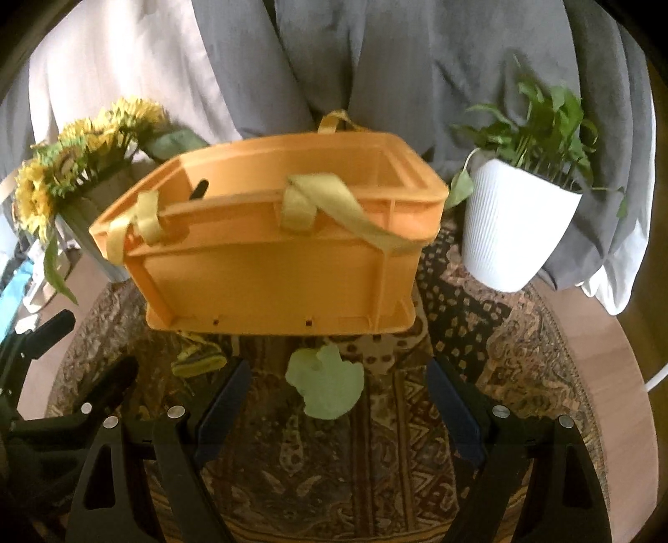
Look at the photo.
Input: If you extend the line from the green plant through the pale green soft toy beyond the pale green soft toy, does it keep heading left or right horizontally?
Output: left
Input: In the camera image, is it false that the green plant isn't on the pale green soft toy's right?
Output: yes
